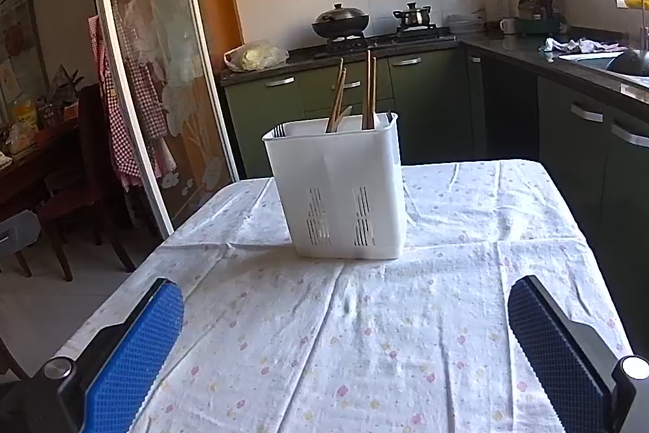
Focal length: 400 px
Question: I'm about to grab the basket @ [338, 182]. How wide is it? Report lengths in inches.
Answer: 5.5

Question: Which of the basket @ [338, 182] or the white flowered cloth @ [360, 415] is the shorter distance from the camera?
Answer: white flowered cloth

